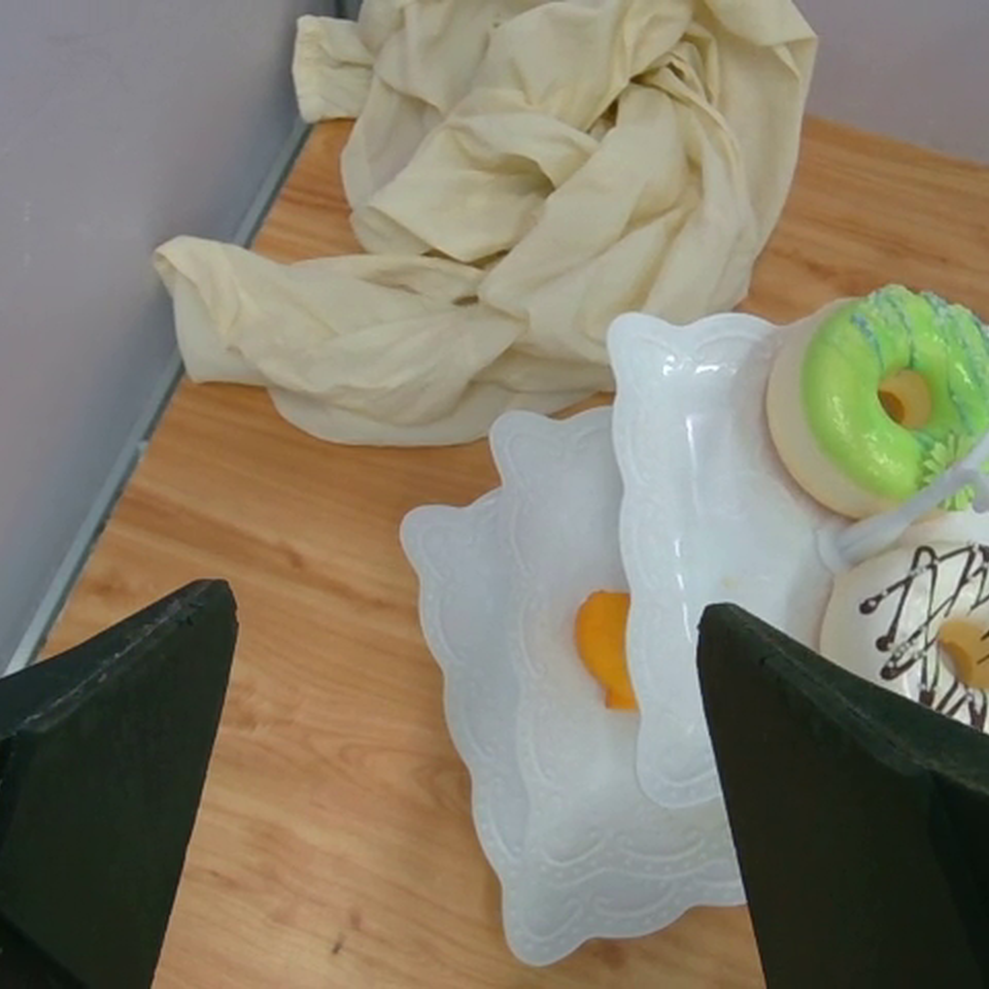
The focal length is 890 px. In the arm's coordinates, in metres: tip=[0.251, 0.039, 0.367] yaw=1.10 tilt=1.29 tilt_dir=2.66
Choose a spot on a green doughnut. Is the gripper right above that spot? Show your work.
Green doughnut: at (899, 330)
Spot straight below the gripper: (446, 807)
Error right in the image ≈ 0.120 m
Error up in the image ≈ 0.103 m
Image right, in the arm's axes = (cos(yaw), sin(yaw)) = (cos(1.10), sin(1.10)) = (0.454, 0.891)
Image up, in the arm's axes = (-sin(yaw), cos(yaw)) = (-0.891, 0.454)
Move = error right * image right + error up * image up = 0.120 * (0.454, 0.891) + 0.103 * (-0.891, 0.454) = (-0.037, 0.154) m
Goal = tip + move = (0.251, 0.039) + (-0.037, 0.154) = (0.214, 0.193) m
Distance to move = sqrt((-0.037)^2 + 0.154^2) = 0.158 m
Lined up (within 0.02 m)? 0.158 >= 0.02, so no
